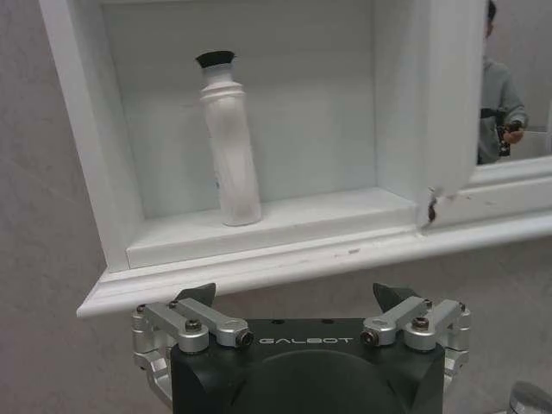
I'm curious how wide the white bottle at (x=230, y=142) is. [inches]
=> ~1.3 in.
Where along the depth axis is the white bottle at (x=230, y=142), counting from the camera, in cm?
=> ~28.2 cm.
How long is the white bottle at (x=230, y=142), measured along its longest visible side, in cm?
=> ~14.5 cm.
